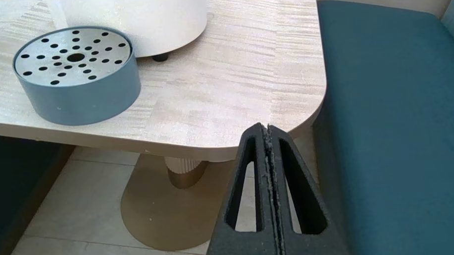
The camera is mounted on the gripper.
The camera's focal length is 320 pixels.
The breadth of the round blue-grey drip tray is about 4.4 in.
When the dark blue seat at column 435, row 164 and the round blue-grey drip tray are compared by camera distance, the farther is the dark blue seat.
